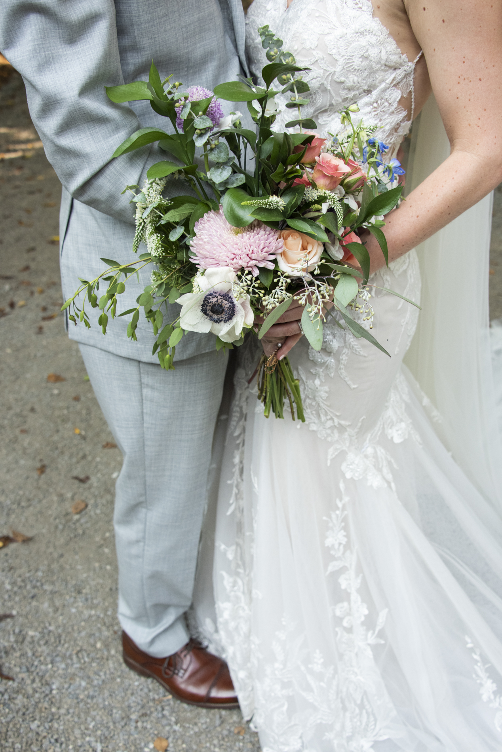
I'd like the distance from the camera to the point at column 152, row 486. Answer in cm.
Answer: It's roughly 144.6 centimetres from the lens.
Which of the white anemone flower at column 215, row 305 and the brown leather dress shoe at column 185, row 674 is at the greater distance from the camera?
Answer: That would be the brown leather dress shoe.
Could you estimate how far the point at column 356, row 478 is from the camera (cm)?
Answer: Maybe 145.2 centimetres.
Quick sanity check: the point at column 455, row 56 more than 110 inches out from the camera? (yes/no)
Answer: No.
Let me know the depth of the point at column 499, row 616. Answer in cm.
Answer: Roughly 154.7 centimetres.
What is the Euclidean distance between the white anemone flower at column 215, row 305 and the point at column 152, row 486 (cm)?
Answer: It comes to 47.1 centimetres.
